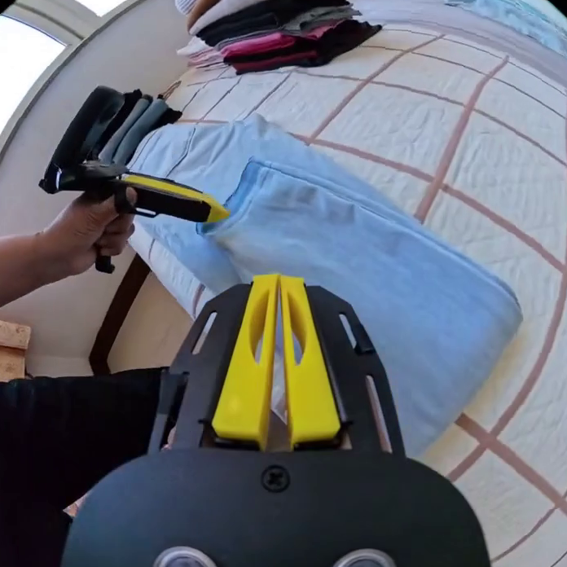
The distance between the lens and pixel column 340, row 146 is 285 mm.
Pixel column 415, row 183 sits 228 mm from the camera.
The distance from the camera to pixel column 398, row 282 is 181 mm.
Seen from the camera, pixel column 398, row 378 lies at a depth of 158 mm.
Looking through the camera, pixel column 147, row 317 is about 1298 mm away.
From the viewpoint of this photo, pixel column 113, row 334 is 1387 mm away.
